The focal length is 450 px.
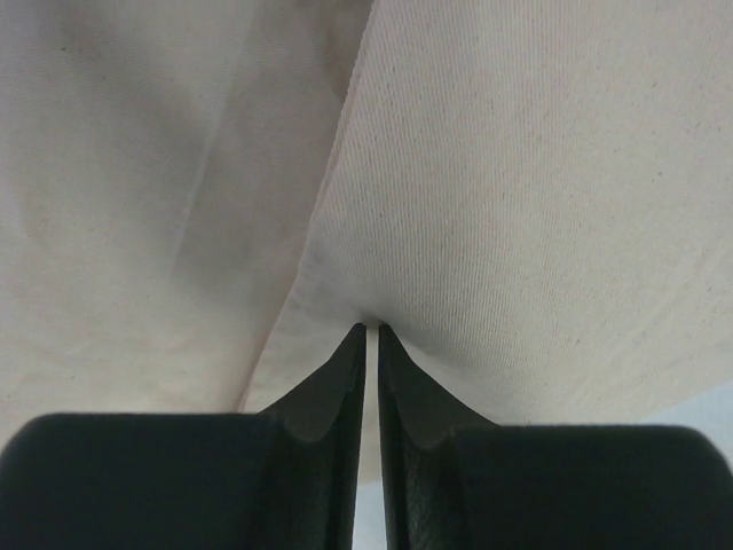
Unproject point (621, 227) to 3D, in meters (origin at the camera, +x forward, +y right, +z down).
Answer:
(0.141, 0.079, -0.016)

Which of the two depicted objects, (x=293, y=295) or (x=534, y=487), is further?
(x=293, y=295)

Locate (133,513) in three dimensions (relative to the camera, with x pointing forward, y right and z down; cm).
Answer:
(3.0, -1.6, 1.6)

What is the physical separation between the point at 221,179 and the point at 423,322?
0.079 meters

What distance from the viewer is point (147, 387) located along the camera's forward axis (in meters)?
0.168

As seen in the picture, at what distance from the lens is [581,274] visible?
14.8cm

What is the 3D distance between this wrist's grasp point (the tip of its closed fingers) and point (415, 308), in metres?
0.018

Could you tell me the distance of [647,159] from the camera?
13.2 cm

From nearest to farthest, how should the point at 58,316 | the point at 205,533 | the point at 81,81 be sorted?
the point at 205,533 < the point at 81,81 < the point at 58,316

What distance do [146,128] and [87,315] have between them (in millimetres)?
68

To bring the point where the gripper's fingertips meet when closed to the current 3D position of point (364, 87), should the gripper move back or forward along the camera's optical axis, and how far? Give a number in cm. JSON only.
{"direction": "back", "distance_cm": 2.6}

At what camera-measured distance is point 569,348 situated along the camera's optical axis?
0.525 feet

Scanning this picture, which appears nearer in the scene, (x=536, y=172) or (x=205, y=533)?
(x=205, y=533)

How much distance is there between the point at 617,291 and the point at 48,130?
0.179 meters

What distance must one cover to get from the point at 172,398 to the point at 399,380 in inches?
4.56

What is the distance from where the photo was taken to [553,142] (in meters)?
0.130

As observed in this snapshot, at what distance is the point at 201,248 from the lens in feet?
0.474

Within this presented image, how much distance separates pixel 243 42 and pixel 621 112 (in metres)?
0.107

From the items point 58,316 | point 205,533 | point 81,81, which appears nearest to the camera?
point 205,533

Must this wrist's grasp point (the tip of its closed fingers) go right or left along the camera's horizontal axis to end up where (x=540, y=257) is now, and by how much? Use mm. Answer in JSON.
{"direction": "right", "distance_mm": 55}

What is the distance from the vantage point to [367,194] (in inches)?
5.30

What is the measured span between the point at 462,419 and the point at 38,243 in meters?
0.135

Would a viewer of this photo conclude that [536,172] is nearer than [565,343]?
Yes

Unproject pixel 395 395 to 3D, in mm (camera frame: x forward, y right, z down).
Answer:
(89, 4, 23)

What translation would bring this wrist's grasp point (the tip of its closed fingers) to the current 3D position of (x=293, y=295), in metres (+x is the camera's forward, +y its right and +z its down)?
(0.002, -0.026, -0.015)

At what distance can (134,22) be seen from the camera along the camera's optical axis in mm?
111

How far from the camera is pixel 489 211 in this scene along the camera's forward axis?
0.139 m
